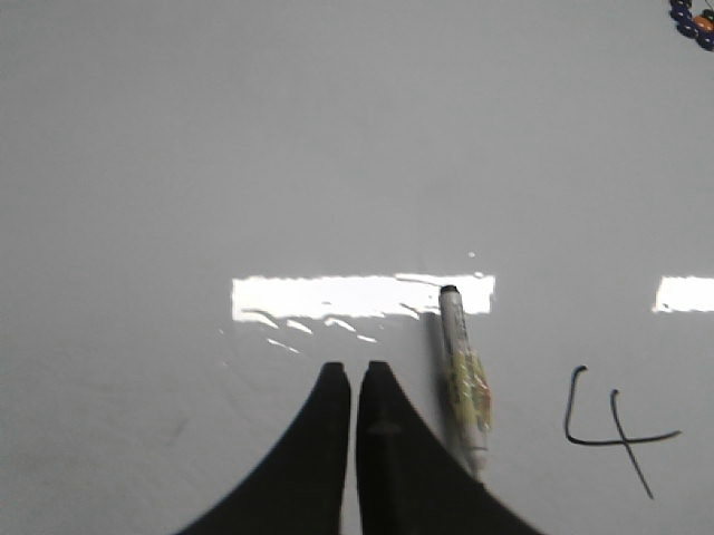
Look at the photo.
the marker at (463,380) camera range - 0.35 metres
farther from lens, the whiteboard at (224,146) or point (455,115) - point (455,115)
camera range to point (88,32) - 0.46 metres
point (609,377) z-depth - 0.40 metres
